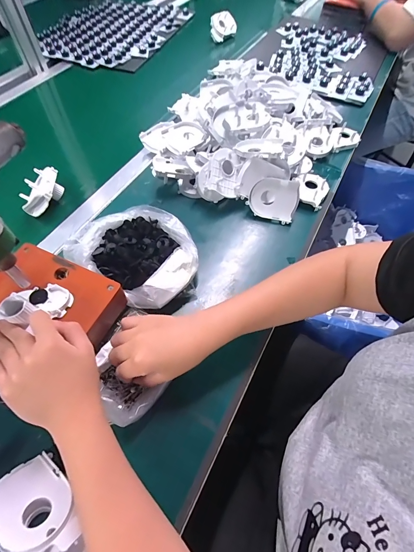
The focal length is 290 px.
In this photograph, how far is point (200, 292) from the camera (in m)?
0.430

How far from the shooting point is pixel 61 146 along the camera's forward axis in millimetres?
917

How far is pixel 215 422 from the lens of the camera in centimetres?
34.0

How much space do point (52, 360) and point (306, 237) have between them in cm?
40.4

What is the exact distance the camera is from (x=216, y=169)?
47.9 centimetres

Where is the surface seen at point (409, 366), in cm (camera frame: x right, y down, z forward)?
(16.7, 7.5, 23.8)

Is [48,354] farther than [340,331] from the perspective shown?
No

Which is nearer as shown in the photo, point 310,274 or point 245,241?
point 310,274

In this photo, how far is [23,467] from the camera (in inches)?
11.85

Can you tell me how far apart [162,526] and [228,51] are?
1.122 m

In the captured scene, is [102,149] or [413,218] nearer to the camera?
[413,218]

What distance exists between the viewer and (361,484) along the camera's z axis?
0.750ft

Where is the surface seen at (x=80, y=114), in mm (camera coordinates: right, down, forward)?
(-376, -481, 862)

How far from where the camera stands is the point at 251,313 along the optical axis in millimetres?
338

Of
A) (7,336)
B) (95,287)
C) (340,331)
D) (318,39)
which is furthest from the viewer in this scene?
(318,39)

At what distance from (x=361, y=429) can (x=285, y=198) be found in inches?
13.88

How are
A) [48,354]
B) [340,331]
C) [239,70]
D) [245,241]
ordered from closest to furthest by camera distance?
[48,354]
[245,241]
[340,331]
[239,70]

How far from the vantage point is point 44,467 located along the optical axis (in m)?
0.303

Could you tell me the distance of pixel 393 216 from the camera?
34.36 inches

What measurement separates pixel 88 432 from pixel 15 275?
0.563 feet

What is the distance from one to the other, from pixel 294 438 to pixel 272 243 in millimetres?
278

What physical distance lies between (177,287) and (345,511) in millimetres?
279

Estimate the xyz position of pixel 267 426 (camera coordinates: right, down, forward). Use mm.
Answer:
(98, 245, 470)
